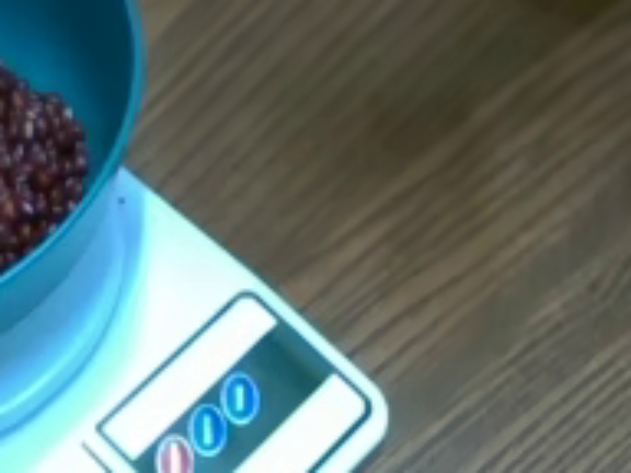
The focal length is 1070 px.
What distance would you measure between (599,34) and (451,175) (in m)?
0.088

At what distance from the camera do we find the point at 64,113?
1.119 ft

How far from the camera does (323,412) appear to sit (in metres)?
0.334

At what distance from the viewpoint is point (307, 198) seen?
39.3 centimetres

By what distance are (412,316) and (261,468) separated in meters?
0.081

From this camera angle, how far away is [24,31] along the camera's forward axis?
0.350 meters

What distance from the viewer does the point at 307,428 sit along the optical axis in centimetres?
33.1

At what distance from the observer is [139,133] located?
1.315 feet

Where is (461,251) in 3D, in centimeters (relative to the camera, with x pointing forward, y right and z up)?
(38.8, 4.8, -0.6)

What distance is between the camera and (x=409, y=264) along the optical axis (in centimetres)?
38.3

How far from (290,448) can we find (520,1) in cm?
21.4

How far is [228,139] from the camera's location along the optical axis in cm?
40.3

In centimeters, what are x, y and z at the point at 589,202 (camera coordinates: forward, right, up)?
(40.3, 9.2, 1.1)

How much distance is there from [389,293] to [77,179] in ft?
0.380

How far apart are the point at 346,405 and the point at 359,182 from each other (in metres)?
0.095

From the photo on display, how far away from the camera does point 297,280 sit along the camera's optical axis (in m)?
0.375

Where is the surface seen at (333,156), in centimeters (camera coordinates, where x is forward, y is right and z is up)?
(40.3, 0.4, 2.9)
